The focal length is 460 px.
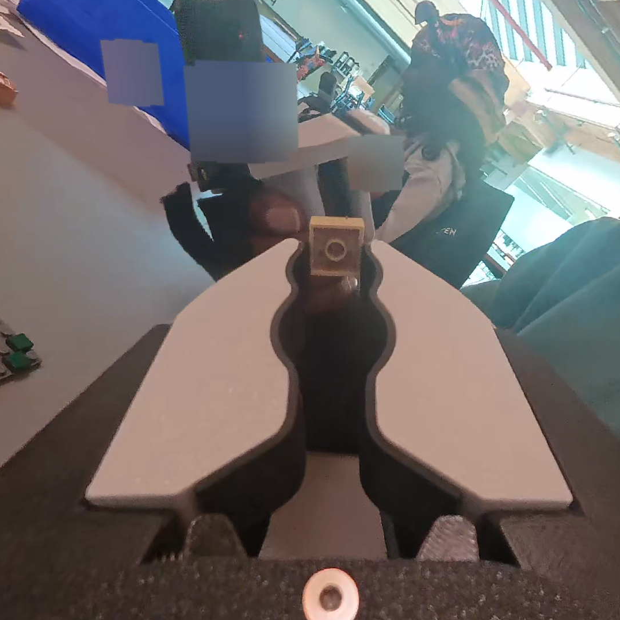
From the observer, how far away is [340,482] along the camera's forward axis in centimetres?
31.5

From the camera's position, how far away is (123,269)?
1.061ft

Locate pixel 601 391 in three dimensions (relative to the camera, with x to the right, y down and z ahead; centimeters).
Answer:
(16.6, 4.5, 25.5)

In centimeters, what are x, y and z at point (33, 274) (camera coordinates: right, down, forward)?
(-15.1, -2.1, 26.6)

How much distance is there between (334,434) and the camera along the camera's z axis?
1.064 feet

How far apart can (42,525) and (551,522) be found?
6.6 centimetres

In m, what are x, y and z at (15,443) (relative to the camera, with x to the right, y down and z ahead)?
(-0.116, 0.052, 0.198)

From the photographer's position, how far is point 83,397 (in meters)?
0.081

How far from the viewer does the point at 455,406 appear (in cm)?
7.6

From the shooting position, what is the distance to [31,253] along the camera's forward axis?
0.277m

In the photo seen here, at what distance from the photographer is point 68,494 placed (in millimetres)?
67

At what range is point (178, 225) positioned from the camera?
0.784ft

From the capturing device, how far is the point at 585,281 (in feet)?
1.094
